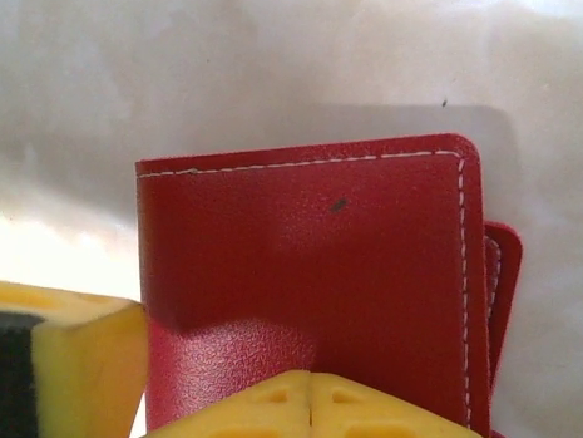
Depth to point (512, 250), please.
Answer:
about 3.5 inches
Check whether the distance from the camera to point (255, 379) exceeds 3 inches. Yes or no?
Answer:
yes
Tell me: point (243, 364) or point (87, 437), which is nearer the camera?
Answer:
point (87, 437)
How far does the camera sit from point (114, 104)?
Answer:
about 4.8 inches
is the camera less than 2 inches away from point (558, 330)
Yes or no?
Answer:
no
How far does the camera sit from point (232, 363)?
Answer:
about 3.9 inches
